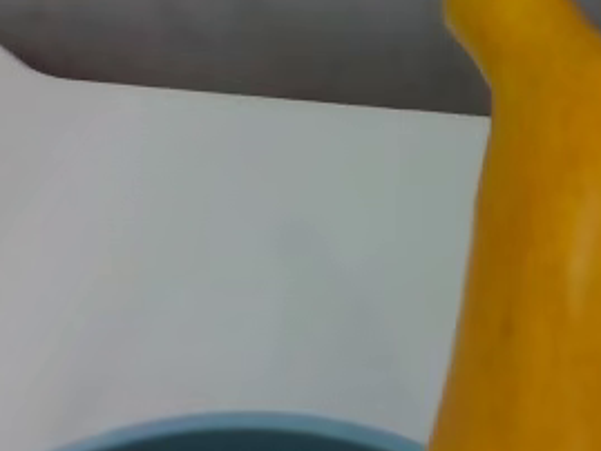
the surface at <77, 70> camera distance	591 mm.
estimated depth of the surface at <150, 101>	524 mm.
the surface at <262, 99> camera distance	518 mm.
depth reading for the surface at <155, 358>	423 mm.
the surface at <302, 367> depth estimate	410 mm.
